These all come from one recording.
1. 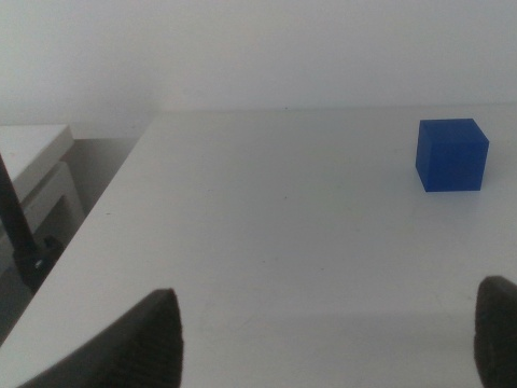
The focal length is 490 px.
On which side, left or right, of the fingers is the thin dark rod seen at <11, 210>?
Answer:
Left
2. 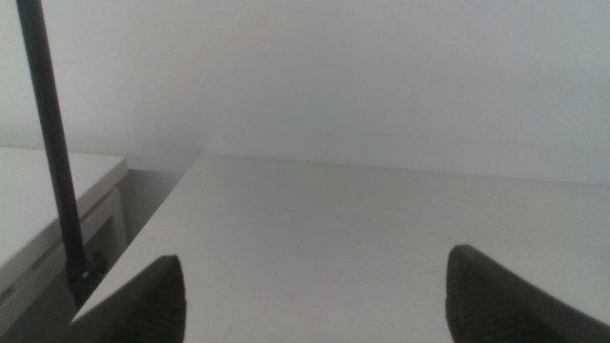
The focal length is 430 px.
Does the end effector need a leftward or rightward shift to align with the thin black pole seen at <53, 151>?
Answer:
Left
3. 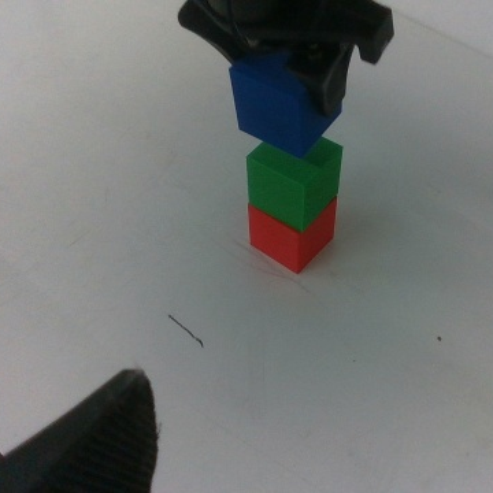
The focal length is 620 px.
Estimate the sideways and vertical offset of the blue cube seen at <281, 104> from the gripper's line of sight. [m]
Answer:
Left by 0.025 metres, up by 0.023 metres
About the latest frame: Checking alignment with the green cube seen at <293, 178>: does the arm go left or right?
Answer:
Left
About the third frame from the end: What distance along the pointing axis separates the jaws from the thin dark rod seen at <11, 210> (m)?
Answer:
~0.314 metres
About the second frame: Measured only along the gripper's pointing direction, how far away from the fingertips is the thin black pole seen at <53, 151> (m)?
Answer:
~0.306 metres
